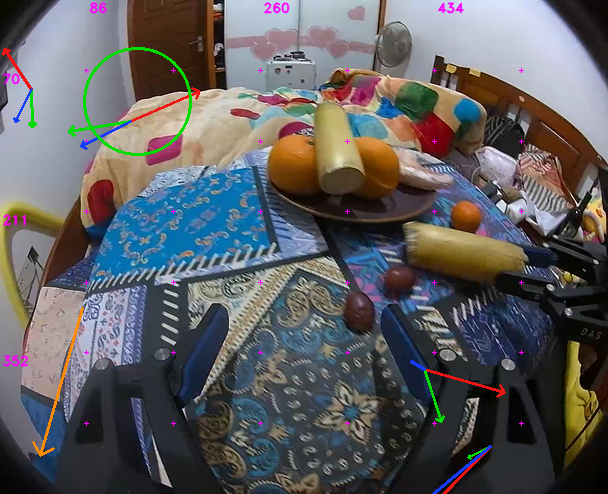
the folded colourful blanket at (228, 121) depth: 47.7 centimeters
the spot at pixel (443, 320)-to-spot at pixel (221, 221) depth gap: 7.4 centimeters
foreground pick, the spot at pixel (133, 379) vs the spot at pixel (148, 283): the spot at pixel (133, 379)
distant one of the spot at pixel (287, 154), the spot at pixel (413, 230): the spot at pixel (287, 154)
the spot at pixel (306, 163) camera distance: 20.0 centimeters
